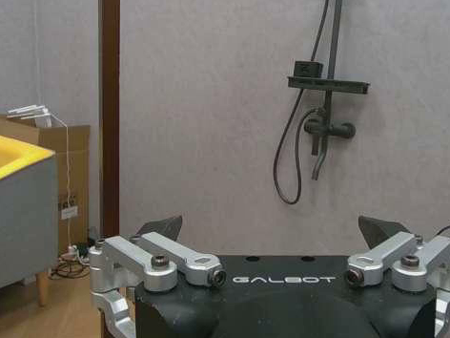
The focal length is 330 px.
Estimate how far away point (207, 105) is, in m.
1.486
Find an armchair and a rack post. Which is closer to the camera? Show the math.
Armchair: at (0, 211), depth: about 127.8 cm
Rack post: at (110, 68), depth: about 66.6 cm
Comparison: 66.6 < 127.8
Closer: rack post
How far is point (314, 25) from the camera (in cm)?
121.6
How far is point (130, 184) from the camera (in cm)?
178.3
